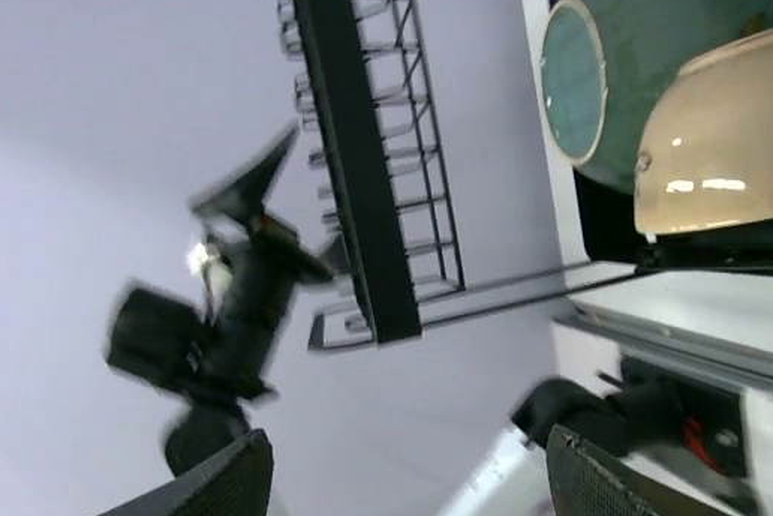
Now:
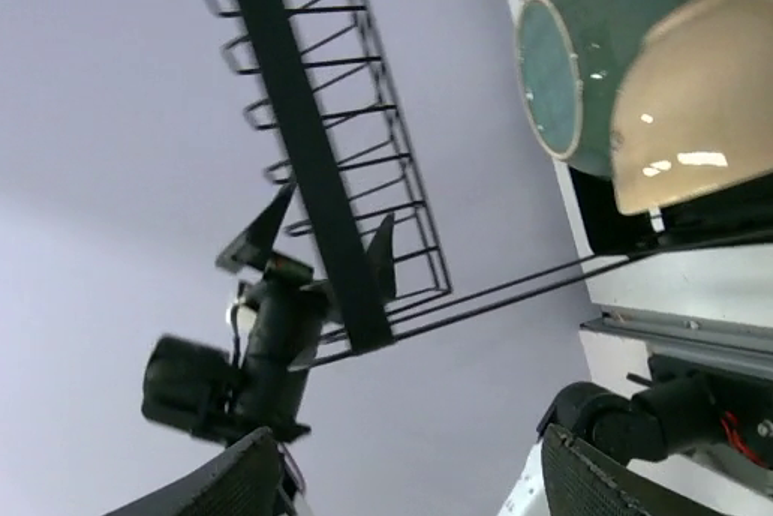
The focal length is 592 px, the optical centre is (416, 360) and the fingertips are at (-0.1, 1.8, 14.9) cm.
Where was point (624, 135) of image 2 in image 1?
[652, 156]
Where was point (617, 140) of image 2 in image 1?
[645, 160]
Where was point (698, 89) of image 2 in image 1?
[730, 124]
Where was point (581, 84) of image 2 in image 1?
[606, 95]
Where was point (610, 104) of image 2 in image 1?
[638, 122]
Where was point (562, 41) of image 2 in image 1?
[593, 50]
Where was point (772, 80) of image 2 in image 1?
out of view
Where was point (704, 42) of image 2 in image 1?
[743, 81]
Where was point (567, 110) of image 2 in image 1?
[586, 118]
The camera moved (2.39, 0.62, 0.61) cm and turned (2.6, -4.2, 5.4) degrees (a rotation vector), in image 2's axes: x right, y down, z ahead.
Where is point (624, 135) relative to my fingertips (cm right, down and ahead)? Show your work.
Match in image 1: (652, 156)
Lens distortion: small
Without the rotation = (652, 156) rotated by (-2.6, 4.2, -5.4) degrees = (680, 156)
Disparity in x = 680 − 624 = 56 px
Pixels from centre = 680 − 416 = 264 px
Depth = (focal length × move right − pixels from centre × move ahead) / disparity = (592 × 2.39 − 264 × 0.61) / 56 = (1414.88 − 161.04) / 56 = 1253.84 / 56 = 22.4 cm
Right of the camera = (x − centre x) × depth / focal length = (624 − 416) × 22.4 / 592 = 7.9 cm
Down from the camera = (y − centre y) × depth / focal length = (135 − 360) × 22.4 / 592 = -8.5 cm
From the fingertips = (right, down, depth) − fingertips = (7.9, -8.5, 22.4) − (-0.1, 1.8, 14.9) = (8.0, -10.3, 7.5) cm
Between the fingers? no
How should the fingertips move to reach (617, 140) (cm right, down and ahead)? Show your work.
Match in image 1: (645, 160)
Lens distortion: small
Without the rotation = (645, 160) rotated by (-2.6, 4.2, -5.4) degrees = (673, 161)
Disparity in x = 673 − 617 = 56 px
Pixels from centre = 673 − 416 = 257 px
Depth = (focal length × move right − pixels from centre × move ahead) / disparity = (592 × 2.39 − 257 × 0.61) / 56 = (1414.88 − 156.77) / 56 = 1258.11 / 56 = 22.5 cm
Right of the camera ≈ 7.8 cm
Down from the camera ≈ -8.5 cm
From the fingertips = (right, down, depth) − fingertips = (7.8, -8.5, 22.5) − (-0.1, 1.8, 14.9) = (7.9, -10.3, 7.6) cm
Between the fingers? no
